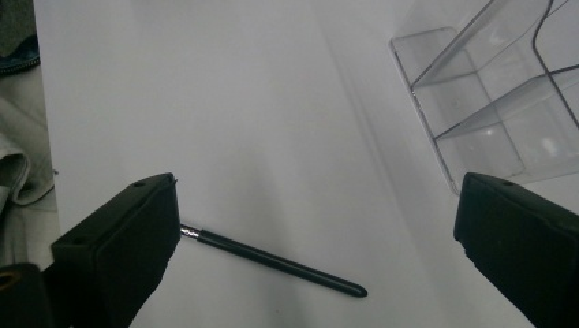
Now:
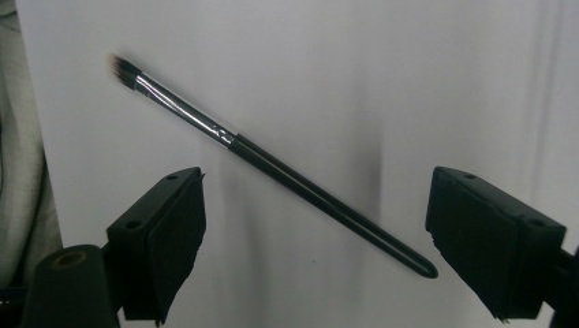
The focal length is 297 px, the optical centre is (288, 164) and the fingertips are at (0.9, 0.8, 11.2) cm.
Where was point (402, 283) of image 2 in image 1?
[345, 309]
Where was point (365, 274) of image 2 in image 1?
[315, 309]
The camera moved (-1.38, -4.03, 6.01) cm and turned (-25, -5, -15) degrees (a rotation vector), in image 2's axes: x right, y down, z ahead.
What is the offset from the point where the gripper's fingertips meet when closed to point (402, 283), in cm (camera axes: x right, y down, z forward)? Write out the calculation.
Same point in image 1: (345, 309)
Lens distortion: small
With the camera's turn undone = (345, 309) rotated by (25, 5, 15) degrees = (345, 183)
Parallax in y = 183 − 283 = -100 px
Pixels from centre = 183 − 164 = 19 px
Depth = (focal length × move down − pixels from centre × move ahead) / parallax = (297 × (-4.03) − 19 × 6.01) / (-100) = (-1196.91 − 114.19) / (-100) = -1311.1 / (-100) = 13.1 cm
Right of the camera = (x − centre x) × depth / focal length = (402 − 288) × 13.1 / 297 = 5.0 cm
Down from the camera = (y − centre y) × depth / focal length = (283 − 164) × 13.1 / 297 = 5.2 cm
From the fingertips = (right, down, depth) − fingertips = (5.0, 5.2, 13.1) − (0.9, 0.8, 11.2) = (4.1, 4.4, 1.9) cm
Between the fingers? no
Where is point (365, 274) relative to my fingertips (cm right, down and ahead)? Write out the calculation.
Same point in image 1: (315, 309)
Lens distortion: small
With the camera's turn undone = (315, 309) rotated by (25, 5, 15) degrees = (318, 176)
Parallax in y = 176 − 274 = -98 px
Pixels from centre = 176 − 164 = 12 px
Depth = (focal length × move down − pixels from centre × move ahead) / parallax = (297 × (-4.03) − 12 × 6.01) / (-98) = (-1196.91 − 72.12) / (-98) = -1269.03 / (-98) = 12.9 cm
Right of the camera = (x − centre x) × depth / focal length = (365 − 288) × 12.9 / 297 = 3.3 cm
Down from the camera = (y − centre y) × depth / focal length = (274 − 164) × 12.9 / 297 = 4.8 cm
From the fingertips = (right, down, depth) − fingertips = (3.3, 4.8, 12.9) − (0.9, 0.8, 11.2) = (2.4, 4.0, 1.7) cm
Between the fingers? no
